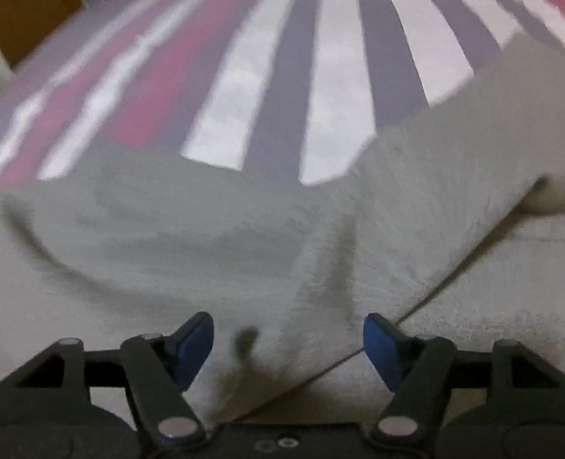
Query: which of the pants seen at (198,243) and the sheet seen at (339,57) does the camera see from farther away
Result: the sheet
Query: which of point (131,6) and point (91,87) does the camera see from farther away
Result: point (131,6)
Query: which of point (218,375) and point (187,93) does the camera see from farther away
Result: point (187,93)
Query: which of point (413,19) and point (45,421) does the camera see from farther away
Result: point (413,19)
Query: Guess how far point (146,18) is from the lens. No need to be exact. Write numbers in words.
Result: sixty-three centimetres
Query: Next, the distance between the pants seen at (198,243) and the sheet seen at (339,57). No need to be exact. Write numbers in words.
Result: twenty-five centimetres
